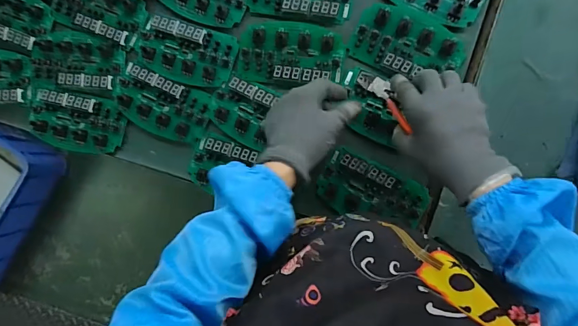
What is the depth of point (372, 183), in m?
0.505
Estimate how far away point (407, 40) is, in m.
0.497
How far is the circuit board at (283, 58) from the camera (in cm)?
52.2
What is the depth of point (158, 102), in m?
0.534
